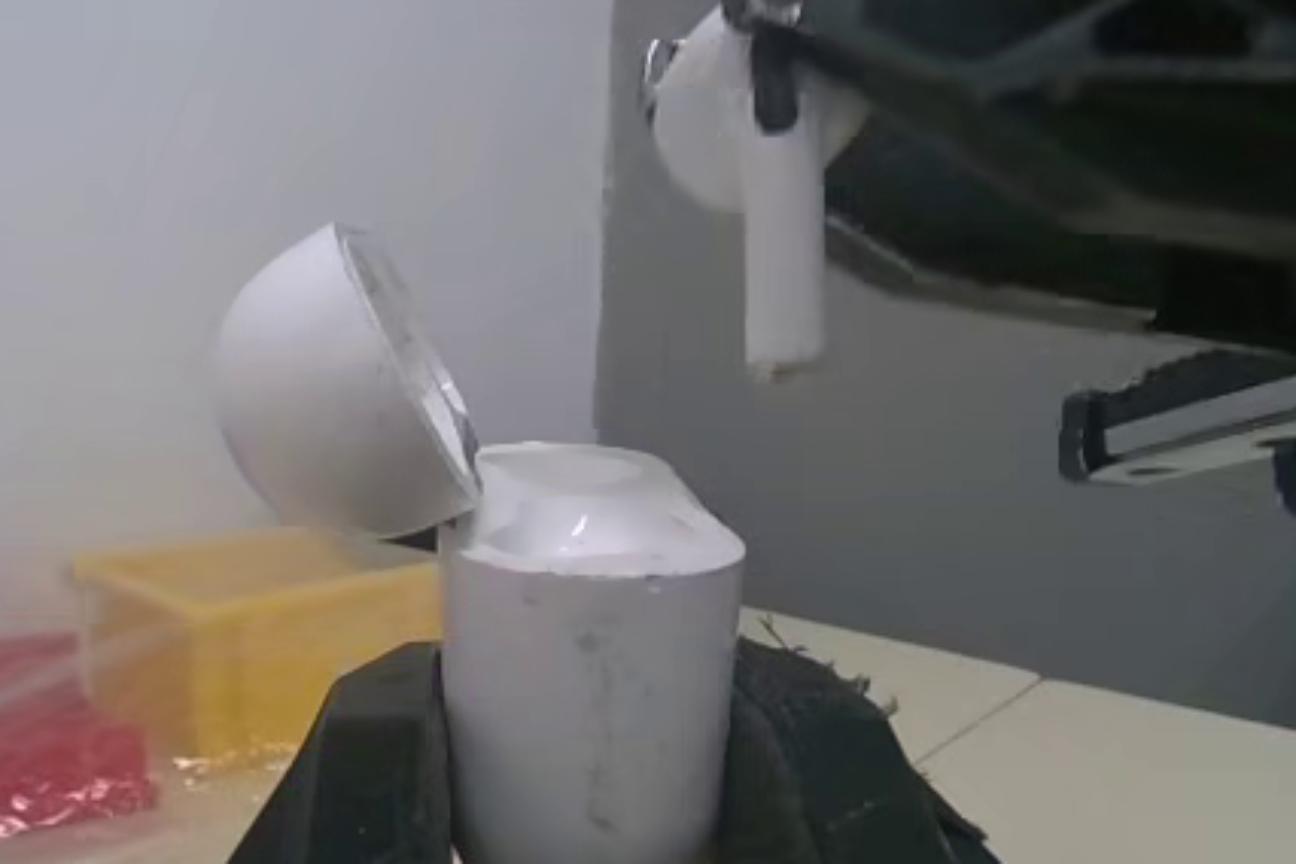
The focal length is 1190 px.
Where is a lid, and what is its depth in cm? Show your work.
Location: (342, 415)
Endpoints: (267, 266), (400, 533)
Span in the image = sqrt((400 - 267)**2 + (533 - 266)**2) = 298 px
Actual span ~ 1.9 cm
Distance from the camera = focal length * actual span / span in the image = 1190 * 1.9 / 298 = 7.6 cm
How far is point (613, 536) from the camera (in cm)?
7.7
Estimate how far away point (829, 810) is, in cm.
7.0
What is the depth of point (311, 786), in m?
0.075
